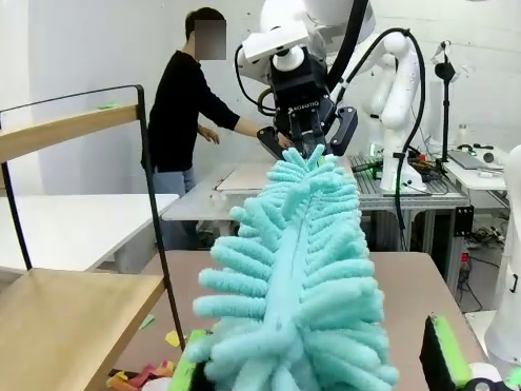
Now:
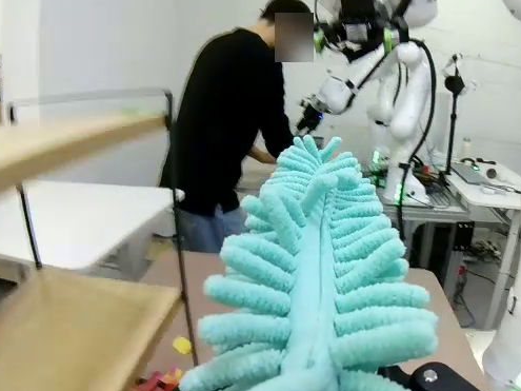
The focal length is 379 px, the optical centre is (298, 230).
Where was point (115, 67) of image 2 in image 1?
[106, 79]
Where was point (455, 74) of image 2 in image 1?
[444, 61]
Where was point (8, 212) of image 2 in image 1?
[5, 227]
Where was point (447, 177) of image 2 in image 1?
[445, 164]
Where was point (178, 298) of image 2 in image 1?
[160, 283]
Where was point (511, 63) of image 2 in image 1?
[500, 47]
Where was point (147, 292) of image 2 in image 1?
[131, 280]
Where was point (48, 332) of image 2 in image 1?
[35, 322]
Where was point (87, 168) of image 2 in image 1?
[85, 180]
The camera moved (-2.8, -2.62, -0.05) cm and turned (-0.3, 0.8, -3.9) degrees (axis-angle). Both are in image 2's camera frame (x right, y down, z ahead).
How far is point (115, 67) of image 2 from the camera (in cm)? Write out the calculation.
In image 1: (106, 79)
Lens distortion: too large to triangulate
Estimated depth ≈ 193.5 cm
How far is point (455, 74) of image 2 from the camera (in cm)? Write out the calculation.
In image 1: (444, 61)
Lens distortion: too large to triangulate
Estimated depth ≈ 175.8 cm
